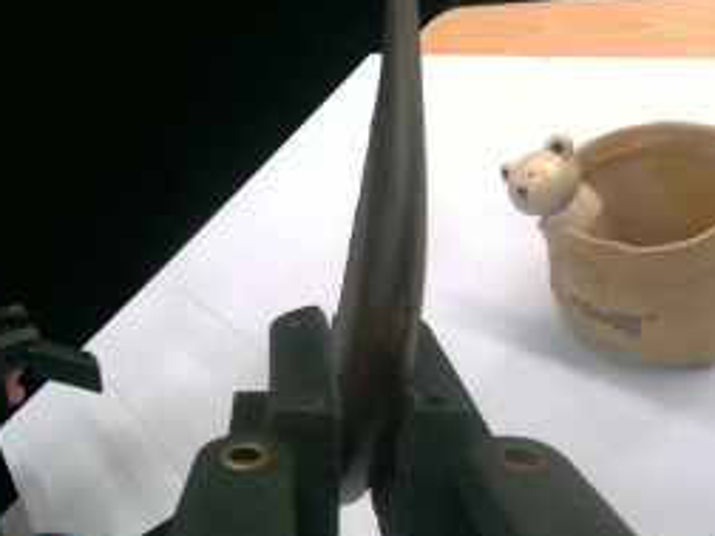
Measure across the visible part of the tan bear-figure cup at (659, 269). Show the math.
True size: about 9.6 cm
Edges: (659, 123), (659, 358)
Apparent size = 358 - 123 = 235 px
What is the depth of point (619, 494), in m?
0.25
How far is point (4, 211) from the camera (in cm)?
105.8
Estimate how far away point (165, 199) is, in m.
1.20
